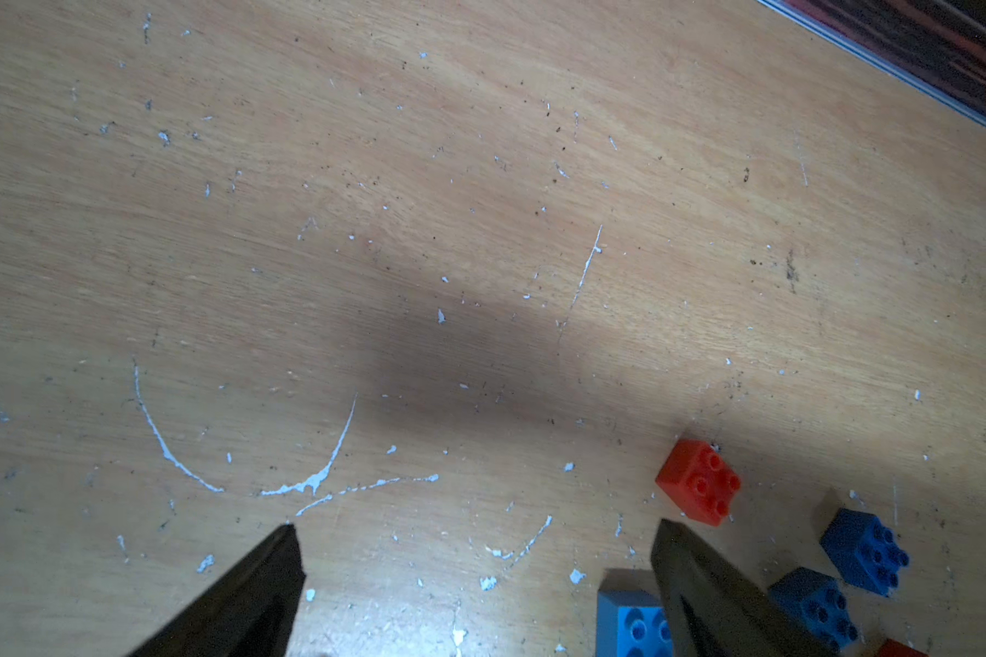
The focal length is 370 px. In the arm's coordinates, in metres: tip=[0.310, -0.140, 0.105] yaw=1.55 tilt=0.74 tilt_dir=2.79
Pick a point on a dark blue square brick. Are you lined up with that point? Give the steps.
Dark blue square brick: pixel (860, 543)
Going straight down, the gripper lands at: (415, 482)
Gap right in the picture ~ 0.271 m
Gap up in the picture ~ -0.041 m
Picture right, in the arm's axes = (cos(yaw), sin(yaw)) = (cos(1.55), sin(1.55)) = (0.021, 1.000)
Picture up, in the arm's axes = (-sin(yaw), cos(yaw)) = (-1.000, 0.021)
Move = gap right * picture right + gap up * picture up = 0.271 * (0.021, 1.000) + (-0.041) * (-1.000, 0.021) = (0.047, 0.270) m
Target = tip + move = (0.310, -0.140) + (0.047, 0.270) = (0.357, 0.130) m
Distance to move = sqrt(0.047**2 + 0.270**2) = 0.274 m
Lined up (within 0.02 m)? 0.274 >= 0.02, so no
